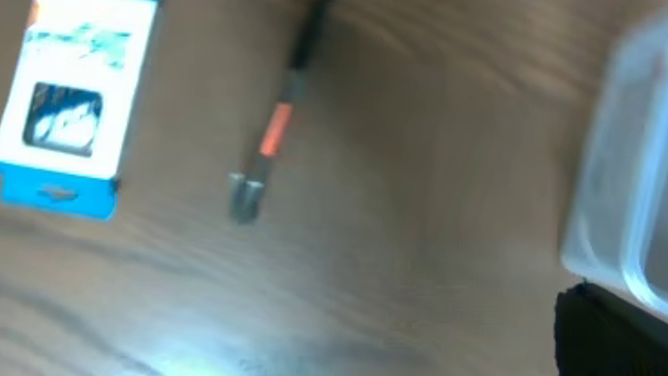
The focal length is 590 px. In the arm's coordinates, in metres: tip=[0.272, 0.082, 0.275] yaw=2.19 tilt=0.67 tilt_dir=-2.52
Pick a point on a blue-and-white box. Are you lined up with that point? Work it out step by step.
Blue-and-white box: at (91, 17)
Spot straight below the gripper: (265, 252)
Gap right in the image ≈ -0.116 m
Gap up in the image ≈ 0.149 m
Image right, in the arm's axes = (cos(yaw), sin(yaw)) = (cos(2.19), sin(2.19)) = (-0.580, 0.814)
Image up, in the arm's axes = (-sin(yaw), cos(yaw)) = (-0.814, -0.580)
Move = gap right * image right + gap up * image up = -0.116 * (-0.580, 0.814) + 0.149 * (-0.814, -0.580) = (-0.054, -0.181) m
Target = tip + move = (0.272, 0.082) + (-0.054, -0.181) = (0.218, -0.099) m
Length of the move = sqrt((-0.054)^2 + (-0.181)^2) = 0.189 m
Lined up (within 0.02 m)? 0.189 >= 0.02, so no
